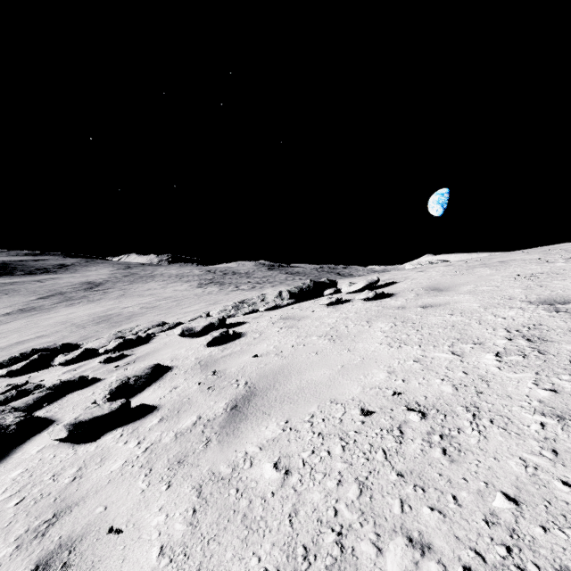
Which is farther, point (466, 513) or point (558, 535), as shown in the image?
point (466, 513)

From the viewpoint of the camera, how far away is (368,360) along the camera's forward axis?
8.79 feet

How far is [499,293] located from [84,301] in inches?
1524

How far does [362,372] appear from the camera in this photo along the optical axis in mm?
2469

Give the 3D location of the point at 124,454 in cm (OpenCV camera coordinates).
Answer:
(-123, 129, 218)

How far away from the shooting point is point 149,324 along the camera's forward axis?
32.6 feet

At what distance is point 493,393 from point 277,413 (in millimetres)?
1426

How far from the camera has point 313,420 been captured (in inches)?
76.7

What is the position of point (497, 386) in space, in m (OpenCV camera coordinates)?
(1.31, 0.63, 1.77)

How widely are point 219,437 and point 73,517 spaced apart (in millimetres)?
880

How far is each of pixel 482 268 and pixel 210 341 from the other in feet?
19.5

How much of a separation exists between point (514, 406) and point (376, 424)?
2.42 feet

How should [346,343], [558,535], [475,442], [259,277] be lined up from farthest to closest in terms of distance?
[259,277] → [346,343] → [475,442] → [558,535]

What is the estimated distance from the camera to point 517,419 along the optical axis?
146 centimetres

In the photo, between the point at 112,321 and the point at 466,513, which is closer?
the point at 466,513

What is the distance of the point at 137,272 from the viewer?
247 ft

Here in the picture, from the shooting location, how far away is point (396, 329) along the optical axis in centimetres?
332

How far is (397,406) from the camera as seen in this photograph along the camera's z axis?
1849 mm

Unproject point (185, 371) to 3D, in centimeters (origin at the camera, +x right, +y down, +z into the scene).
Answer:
(-140, 120, 398)

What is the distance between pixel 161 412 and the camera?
278cm

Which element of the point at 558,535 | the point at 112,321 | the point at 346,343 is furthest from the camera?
the point at 112,321

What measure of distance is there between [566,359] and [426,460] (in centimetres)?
131

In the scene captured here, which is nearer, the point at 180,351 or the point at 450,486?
the point at 450,486
